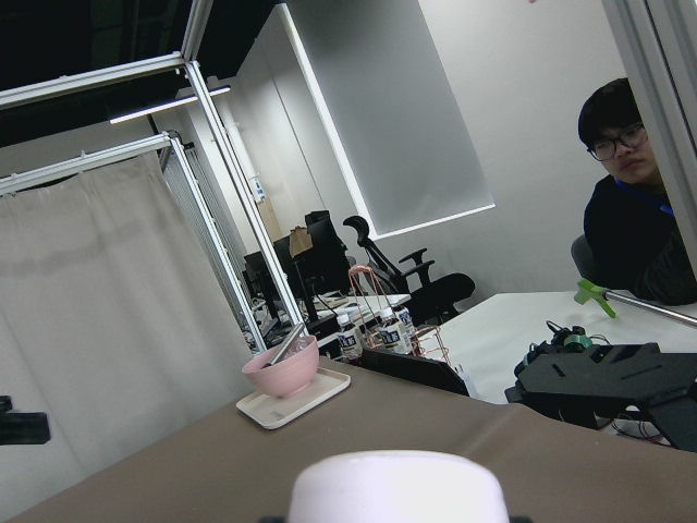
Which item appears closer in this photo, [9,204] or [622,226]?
[622,226]

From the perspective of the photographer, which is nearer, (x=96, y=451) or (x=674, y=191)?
(x=674, y=191)

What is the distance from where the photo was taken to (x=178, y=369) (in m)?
1.882

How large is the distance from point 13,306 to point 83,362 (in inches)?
11.45

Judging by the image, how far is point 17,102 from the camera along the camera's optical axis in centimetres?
122.9

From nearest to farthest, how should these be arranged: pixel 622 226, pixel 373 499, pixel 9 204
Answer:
pixel 373 499 < pixel 622 226 < pixel 9 204

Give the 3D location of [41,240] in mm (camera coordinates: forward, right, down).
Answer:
(1753, -1074, -69)

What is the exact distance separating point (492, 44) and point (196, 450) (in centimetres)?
266.8

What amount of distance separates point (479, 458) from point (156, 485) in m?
0.680

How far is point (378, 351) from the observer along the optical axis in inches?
44.07

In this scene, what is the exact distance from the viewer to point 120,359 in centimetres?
180.5

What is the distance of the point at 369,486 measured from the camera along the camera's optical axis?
122mm

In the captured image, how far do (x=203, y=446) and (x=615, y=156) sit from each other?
1086 mm

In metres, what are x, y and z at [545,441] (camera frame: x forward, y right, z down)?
(0.627, 0.243, 0.227)

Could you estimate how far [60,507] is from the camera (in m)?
1.095

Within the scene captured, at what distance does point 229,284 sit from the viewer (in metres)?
2.023

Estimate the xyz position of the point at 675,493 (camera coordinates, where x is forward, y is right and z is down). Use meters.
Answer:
(0.466, 0.304, 0.217)

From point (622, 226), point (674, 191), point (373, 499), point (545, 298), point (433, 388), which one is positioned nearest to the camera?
point (373, 499)

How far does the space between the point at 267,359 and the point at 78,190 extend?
1.051m

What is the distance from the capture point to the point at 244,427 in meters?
1.135

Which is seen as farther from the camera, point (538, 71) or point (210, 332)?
point (538, 71)

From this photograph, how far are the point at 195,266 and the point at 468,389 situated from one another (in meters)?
1.259

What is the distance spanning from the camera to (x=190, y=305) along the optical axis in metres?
1.935
